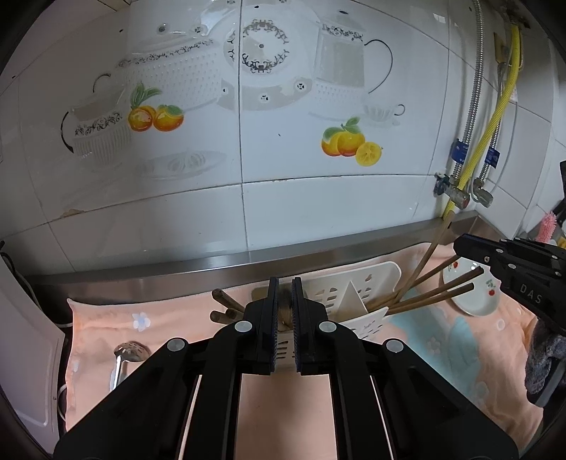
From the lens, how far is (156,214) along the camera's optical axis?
24.9 cm

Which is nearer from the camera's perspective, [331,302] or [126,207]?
[126,207]

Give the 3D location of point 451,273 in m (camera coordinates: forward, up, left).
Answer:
(0.413, -0.111, -0.409)

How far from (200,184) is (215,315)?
172mm

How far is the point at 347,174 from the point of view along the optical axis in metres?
0.294

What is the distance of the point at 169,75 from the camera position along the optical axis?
0.159 meters

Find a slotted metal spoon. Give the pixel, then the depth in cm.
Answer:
(131, 350), 24.1 cm

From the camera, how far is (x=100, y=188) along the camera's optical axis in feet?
0.655

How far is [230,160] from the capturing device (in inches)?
9.40

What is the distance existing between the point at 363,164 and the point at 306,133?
0.102 metres

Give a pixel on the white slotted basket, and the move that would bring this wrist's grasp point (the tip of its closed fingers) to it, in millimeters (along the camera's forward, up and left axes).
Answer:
[354,282], offset (147, -38, -94)

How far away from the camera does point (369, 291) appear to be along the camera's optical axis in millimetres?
301

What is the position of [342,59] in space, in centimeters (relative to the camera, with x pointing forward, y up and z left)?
(19.3, 19.9, -6.8)

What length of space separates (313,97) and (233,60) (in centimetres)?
10.0

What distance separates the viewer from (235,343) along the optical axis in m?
0.068

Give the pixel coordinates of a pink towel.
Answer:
(169, 318)

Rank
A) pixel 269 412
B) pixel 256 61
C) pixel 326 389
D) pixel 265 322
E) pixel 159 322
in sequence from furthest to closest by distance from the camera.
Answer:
pixel 159 322, pixel 326 389, pixel 269 412, pixel 256 61, pixel 265 322

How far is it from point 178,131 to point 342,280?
0.265 meters

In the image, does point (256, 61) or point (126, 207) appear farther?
point (126, 207)

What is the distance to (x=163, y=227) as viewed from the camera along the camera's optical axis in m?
0.263

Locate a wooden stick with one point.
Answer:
(284,308)
